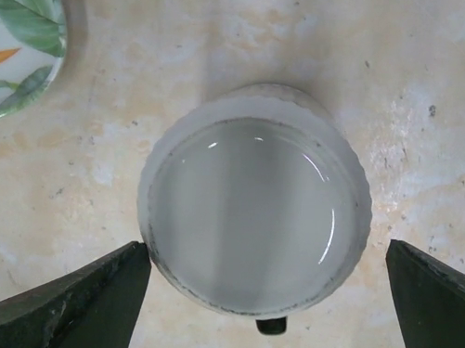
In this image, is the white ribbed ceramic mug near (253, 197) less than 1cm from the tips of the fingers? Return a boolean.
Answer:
false
